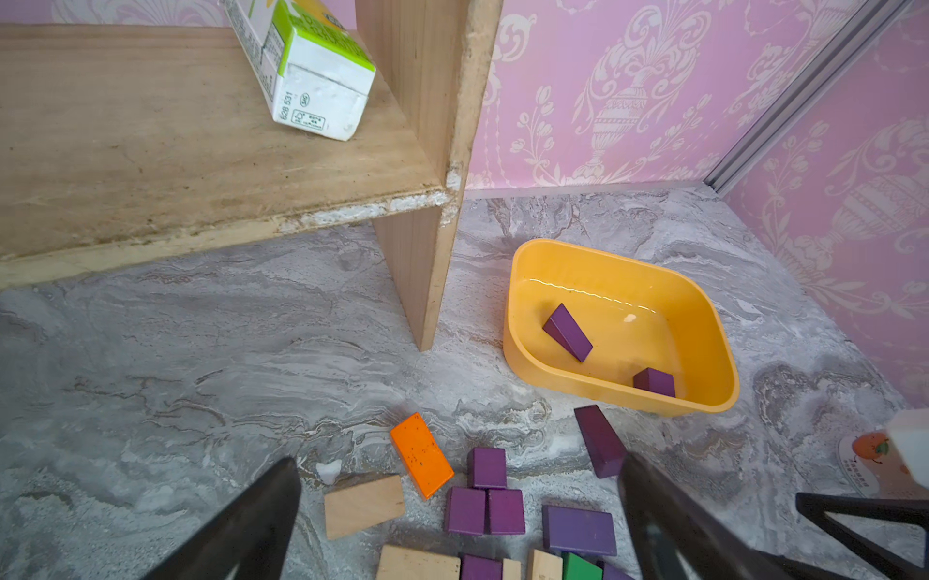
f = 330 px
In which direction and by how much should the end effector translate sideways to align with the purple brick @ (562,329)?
Right by 4.7 in

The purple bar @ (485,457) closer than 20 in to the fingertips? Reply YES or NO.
YES

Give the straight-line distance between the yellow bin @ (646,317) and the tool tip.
16.6 in

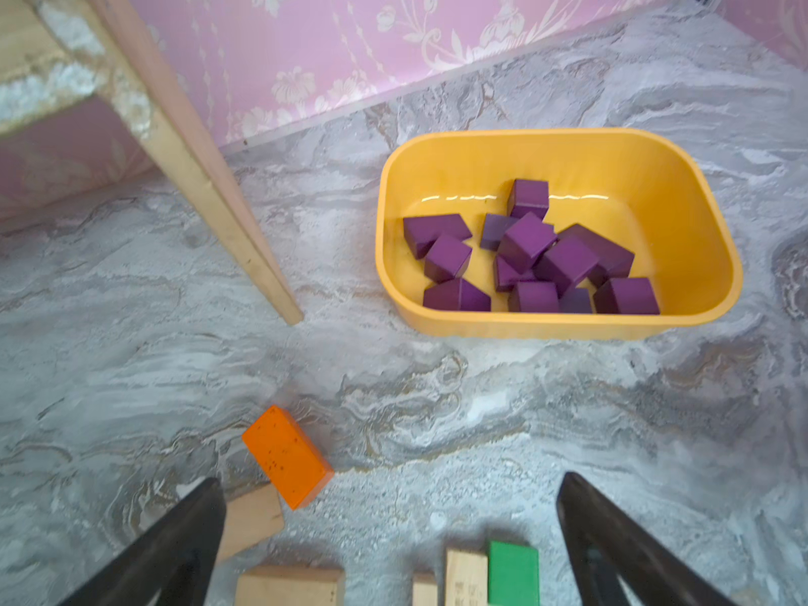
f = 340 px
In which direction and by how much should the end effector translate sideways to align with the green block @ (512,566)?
Right by 2.8 in

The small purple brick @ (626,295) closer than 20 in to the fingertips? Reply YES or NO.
YES

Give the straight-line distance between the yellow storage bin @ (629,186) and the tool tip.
13.2 in

